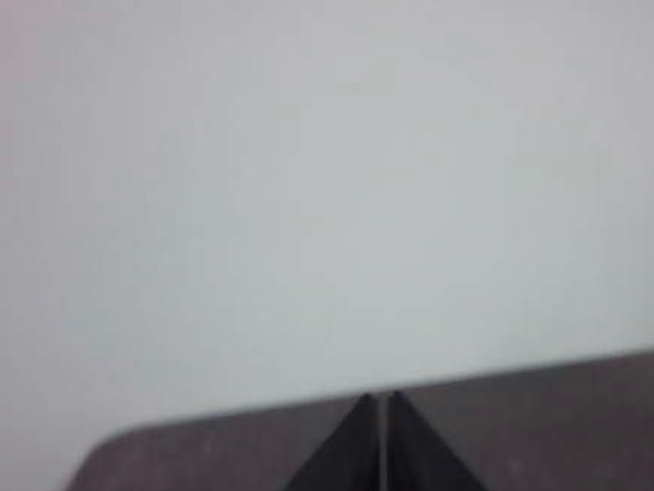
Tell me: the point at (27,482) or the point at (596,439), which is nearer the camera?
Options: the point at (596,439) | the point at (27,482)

the point at (596,439)

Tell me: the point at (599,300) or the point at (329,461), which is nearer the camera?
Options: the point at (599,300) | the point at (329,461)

the point at (329,461)

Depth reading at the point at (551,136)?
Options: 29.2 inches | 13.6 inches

29.2 inches

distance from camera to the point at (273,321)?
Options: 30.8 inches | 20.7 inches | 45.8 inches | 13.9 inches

30.8 inches

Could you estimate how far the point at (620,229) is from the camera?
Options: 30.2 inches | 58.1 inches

30.2 inches

